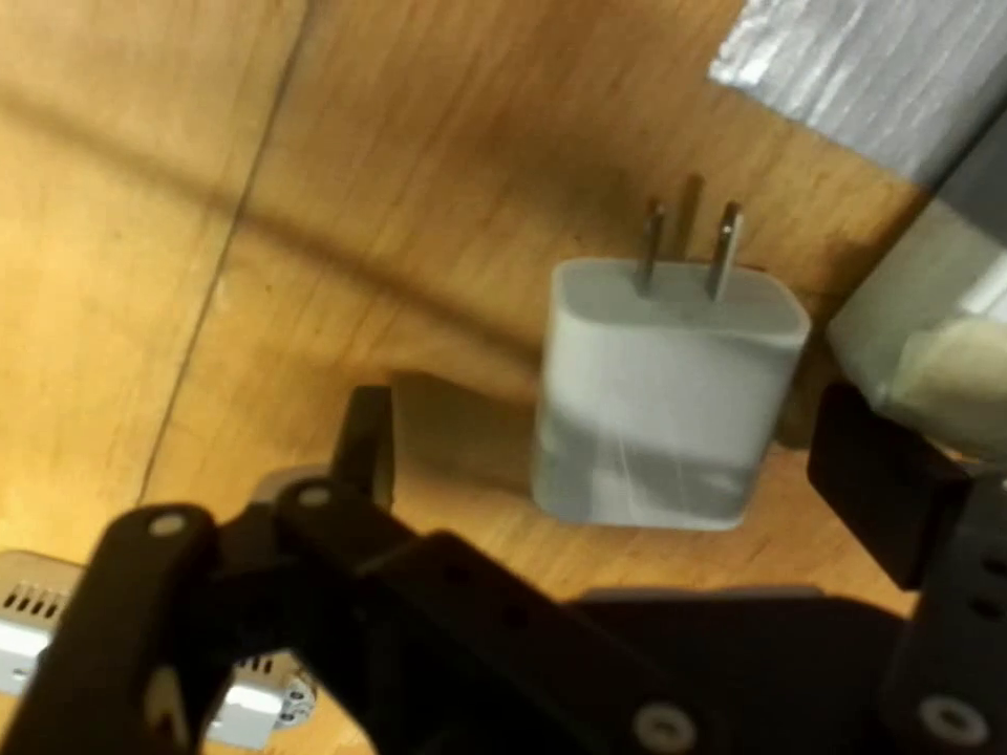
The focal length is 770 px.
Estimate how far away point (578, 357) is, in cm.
12.8
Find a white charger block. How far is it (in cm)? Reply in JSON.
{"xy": [668, 360], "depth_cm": 12.7}
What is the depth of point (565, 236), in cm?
14.1
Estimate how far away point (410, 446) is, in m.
0.168
